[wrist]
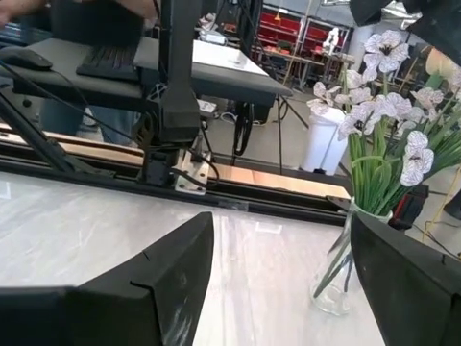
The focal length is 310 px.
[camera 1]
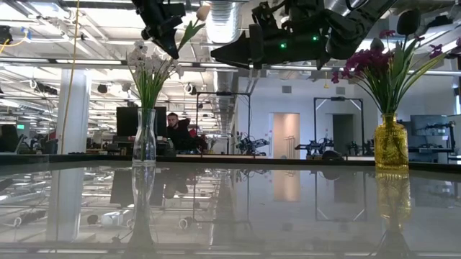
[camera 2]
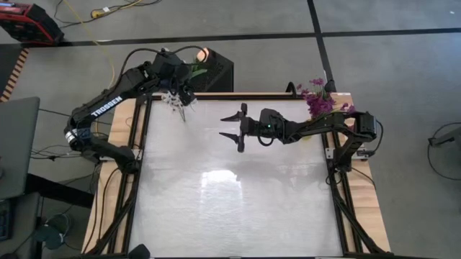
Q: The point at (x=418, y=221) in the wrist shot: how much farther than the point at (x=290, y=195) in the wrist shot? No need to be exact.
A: 74 in
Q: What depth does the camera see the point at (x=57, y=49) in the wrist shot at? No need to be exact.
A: 40 in
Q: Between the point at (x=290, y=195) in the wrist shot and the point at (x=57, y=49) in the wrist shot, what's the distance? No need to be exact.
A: 36 in
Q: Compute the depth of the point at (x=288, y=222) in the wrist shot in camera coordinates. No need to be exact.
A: 21 in
